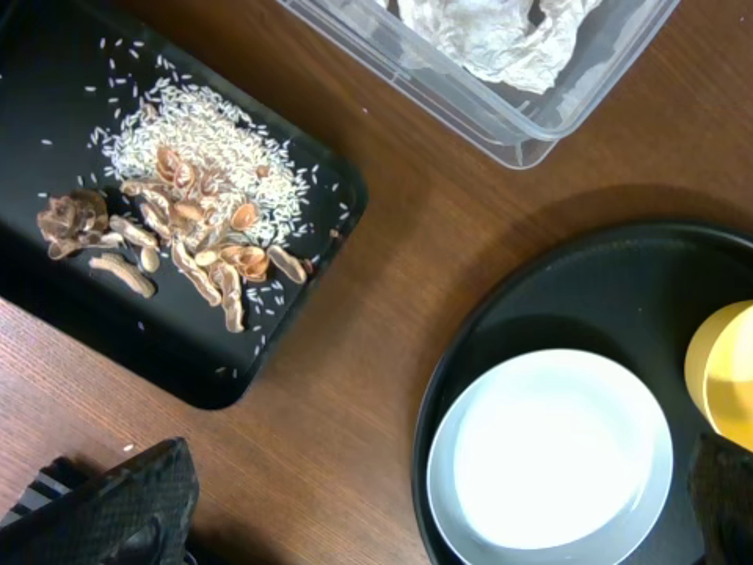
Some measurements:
Prompt: Work out how far the black tray @ (x=22, y=109) is from the camera's viewpoint.
Response: 33 cm

Prompt: Tell me the sideways distance I'd have to cover to line up with the black tray @ (x=22, y=109).
Response: left 28 cm

Prompt: Vertical offset of the black tray @ (x=22, y=109) w.r.t. gripper axis, tool frame.
Response: up 3 cm

